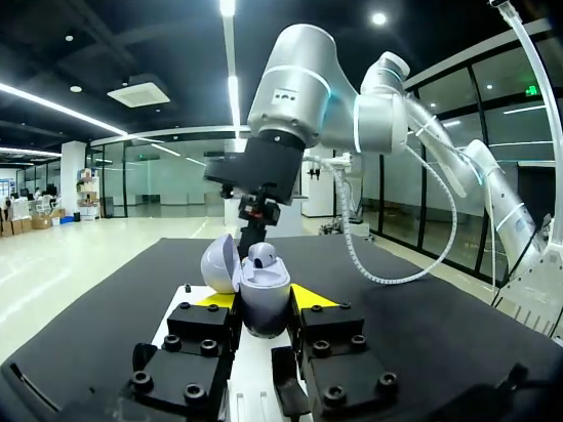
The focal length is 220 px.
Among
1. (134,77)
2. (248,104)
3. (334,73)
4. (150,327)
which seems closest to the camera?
(150,327)

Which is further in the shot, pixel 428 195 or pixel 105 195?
pixel 105 195

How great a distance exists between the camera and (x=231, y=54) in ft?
7.028

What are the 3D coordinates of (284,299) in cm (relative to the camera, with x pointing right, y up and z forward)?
(0.2, -5.0, 11.4)

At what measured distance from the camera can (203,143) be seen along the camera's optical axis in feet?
15.727

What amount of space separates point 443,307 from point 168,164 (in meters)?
5.513

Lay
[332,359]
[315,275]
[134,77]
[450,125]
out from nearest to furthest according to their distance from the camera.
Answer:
[332,359], [315,275], [450,125], [134,77]

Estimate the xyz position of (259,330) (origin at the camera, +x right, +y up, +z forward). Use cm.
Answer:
(-1.2, -7.1, 11.3)

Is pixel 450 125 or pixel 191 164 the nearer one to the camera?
pixel 450 125

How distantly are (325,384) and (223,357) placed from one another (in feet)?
0.141

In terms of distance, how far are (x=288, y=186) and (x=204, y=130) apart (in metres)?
5.377

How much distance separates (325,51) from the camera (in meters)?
0.234

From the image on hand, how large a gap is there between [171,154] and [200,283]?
5.242 m

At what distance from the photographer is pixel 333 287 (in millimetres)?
358

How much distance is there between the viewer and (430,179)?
2.374 metres

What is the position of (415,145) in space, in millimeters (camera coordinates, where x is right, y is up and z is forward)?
(1954, 923, 2589)

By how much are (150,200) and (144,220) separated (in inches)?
22.44

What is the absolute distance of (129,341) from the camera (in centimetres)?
17.3

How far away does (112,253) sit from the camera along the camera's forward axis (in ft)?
7.072

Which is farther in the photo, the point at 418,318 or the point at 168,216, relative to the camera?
the point at 168,216

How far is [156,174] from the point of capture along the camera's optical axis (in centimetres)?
464.1

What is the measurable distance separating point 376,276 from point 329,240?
30.2cm

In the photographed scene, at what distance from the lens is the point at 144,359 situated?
12.4 cm
